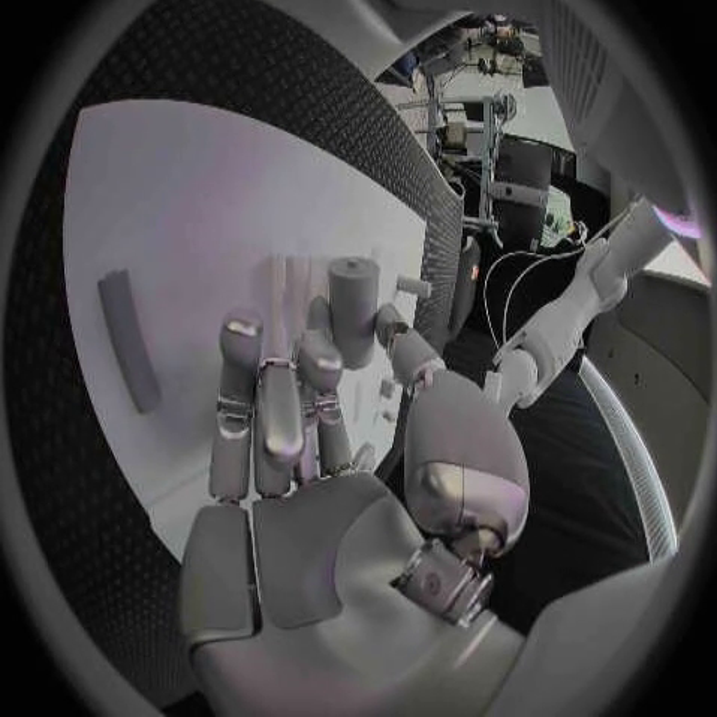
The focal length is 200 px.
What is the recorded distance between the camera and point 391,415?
0.996ft

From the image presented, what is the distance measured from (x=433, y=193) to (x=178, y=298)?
39.0 centimetres

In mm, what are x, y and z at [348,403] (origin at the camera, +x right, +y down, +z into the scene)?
(-12, 42, 230)

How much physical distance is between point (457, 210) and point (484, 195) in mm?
695

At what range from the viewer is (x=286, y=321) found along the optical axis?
0.421ft

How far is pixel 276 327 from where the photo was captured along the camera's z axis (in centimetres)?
12.5

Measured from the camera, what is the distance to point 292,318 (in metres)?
0.132

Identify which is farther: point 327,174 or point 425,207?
point 425,207

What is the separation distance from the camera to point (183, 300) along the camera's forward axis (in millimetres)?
75

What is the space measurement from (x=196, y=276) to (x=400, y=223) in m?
0.225

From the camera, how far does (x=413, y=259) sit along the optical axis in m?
0.284

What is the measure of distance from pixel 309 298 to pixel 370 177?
0.120m

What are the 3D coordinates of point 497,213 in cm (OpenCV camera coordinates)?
(82.8, -68.6, 90.4)

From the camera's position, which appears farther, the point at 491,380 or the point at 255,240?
the point at 491,380

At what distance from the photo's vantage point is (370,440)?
1.051 ft

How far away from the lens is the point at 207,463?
0.102 metres

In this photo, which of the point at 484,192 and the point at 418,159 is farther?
the point at 484,192

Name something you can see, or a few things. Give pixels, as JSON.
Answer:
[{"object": "board", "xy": [166, 193]}, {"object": "flat grey bar", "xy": [120, 337]}, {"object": "upright grey peg", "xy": [355, 303]}]
